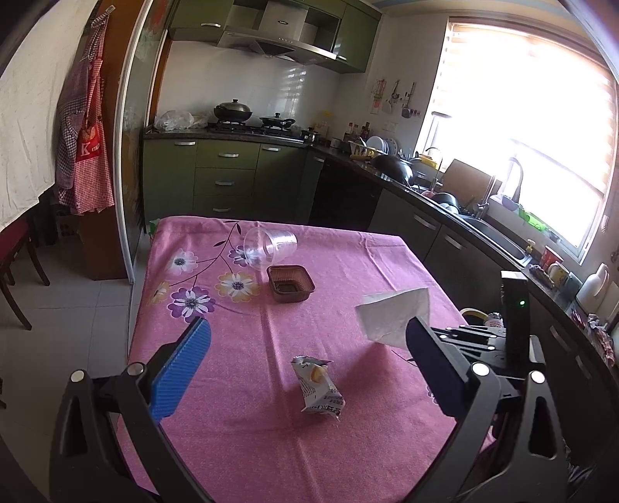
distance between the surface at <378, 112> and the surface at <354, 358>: 2066 mm
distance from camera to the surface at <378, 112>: 1749 mm
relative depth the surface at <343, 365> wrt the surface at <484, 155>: -829 mm
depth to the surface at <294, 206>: 2045 mm
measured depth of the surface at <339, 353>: 309 mm
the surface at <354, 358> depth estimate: 305 mm
